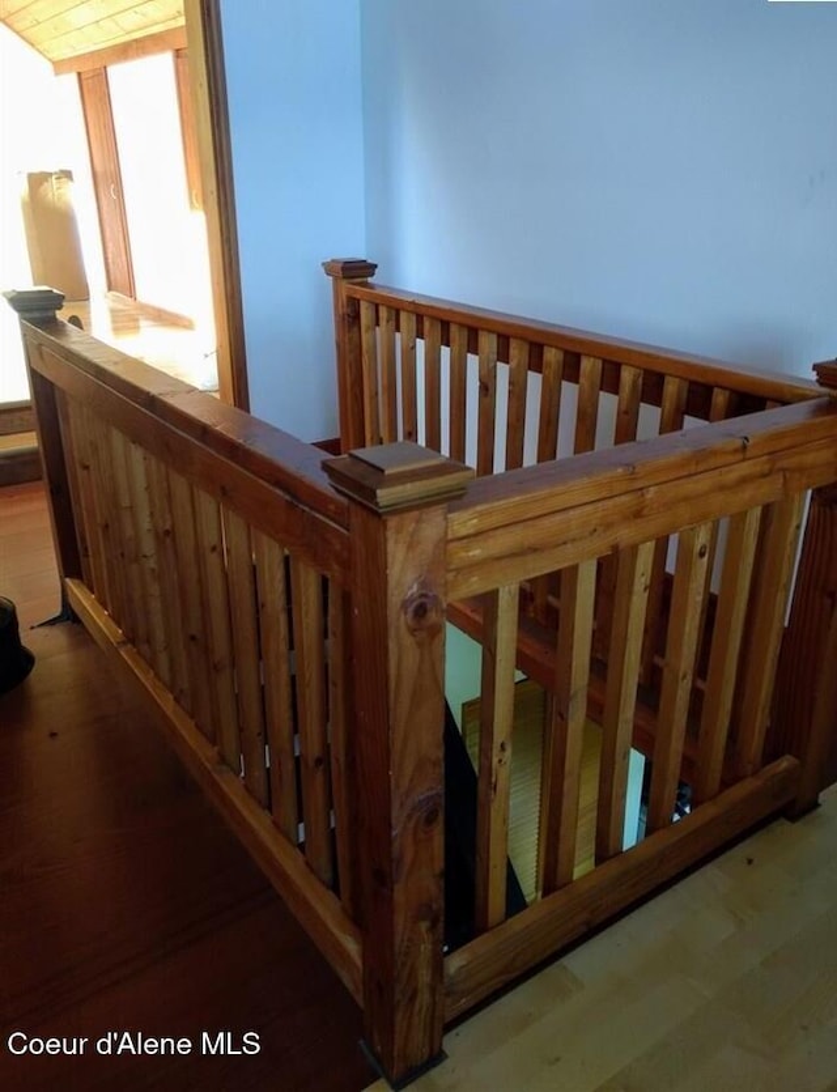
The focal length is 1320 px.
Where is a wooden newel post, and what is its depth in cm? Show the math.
Location: (398, 736)
Edges: (398, 443), (403, 1082)
Apparent span = √((403 − 398)² + (1082 − 443)²) = 639 px
True span ≈ 97.6 cm
Distance from the camera = focal length × true span / apparent span = 1320 × 97.6 / 639 = 201.6 cm
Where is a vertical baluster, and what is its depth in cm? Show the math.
Location: (496, 755)
Edges: (488, 927), (501, 587)
Apparent span = √((501 − 488)² + (927 − 587)²) = 340 px
True span ≈ 56.5 cm
Distance from the camera = focal length × true span / apparent span = 1320 × 56.5 / 340 = 219.4 cm
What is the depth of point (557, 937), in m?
2.384
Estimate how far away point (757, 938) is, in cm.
247.7
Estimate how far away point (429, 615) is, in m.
1.960
